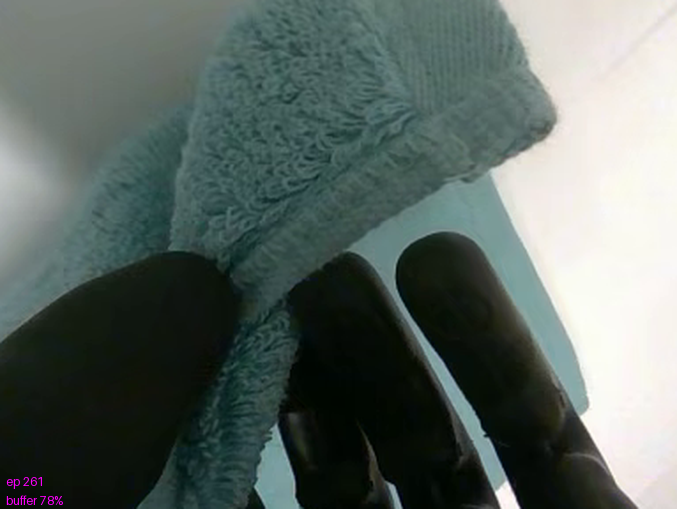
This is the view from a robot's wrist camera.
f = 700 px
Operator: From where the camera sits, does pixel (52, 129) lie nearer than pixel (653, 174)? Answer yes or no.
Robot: yes
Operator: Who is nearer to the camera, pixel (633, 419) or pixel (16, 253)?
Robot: pixel (16, 253)
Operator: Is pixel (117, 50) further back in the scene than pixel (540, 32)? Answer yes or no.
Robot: no
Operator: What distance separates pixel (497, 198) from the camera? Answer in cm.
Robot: 29.3
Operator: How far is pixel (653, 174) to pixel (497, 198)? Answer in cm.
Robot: 9.2
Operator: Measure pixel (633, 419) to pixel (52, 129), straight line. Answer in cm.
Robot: 43.0
